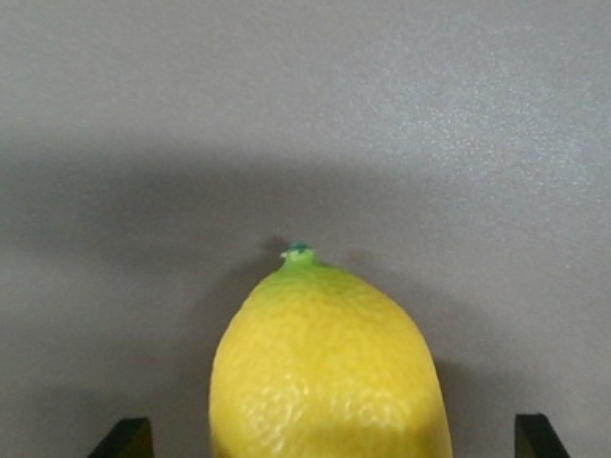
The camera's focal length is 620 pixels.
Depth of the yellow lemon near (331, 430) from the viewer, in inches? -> 5.1 inches
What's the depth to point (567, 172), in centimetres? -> 17.1 centimetres
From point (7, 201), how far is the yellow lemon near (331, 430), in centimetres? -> 11.8 centimetres
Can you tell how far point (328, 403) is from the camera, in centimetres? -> 13.2 centimetres
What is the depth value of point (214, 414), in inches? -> 5.9 inches
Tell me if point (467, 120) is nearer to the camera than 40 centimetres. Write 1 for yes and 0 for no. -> 1
